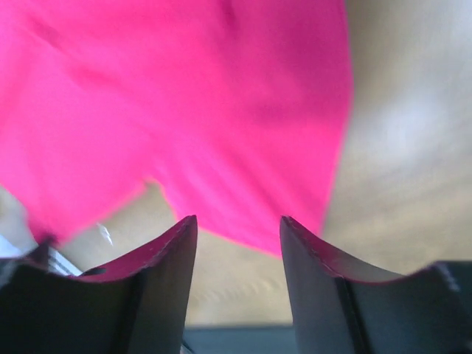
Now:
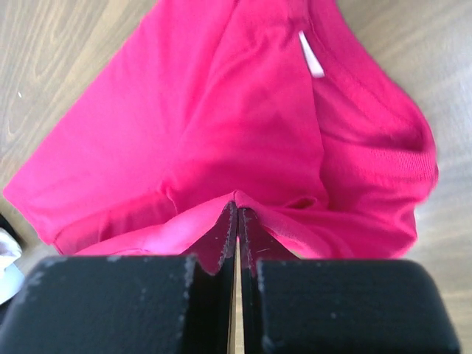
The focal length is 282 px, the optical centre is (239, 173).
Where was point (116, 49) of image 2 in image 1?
out of view
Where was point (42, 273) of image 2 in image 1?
on the gripper
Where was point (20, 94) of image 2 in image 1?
out of view
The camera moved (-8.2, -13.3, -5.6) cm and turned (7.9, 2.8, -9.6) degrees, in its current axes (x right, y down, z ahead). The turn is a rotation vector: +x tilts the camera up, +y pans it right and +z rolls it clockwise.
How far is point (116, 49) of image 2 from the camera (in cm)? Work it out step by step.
In image 1: out of view, so can't triangulate
Depth ~ 26.7 cm
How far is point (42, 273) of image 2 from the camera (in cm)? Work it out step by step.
In image 1: it moves with the camera, so can't triangulate
Depth ~ 3.3 cm
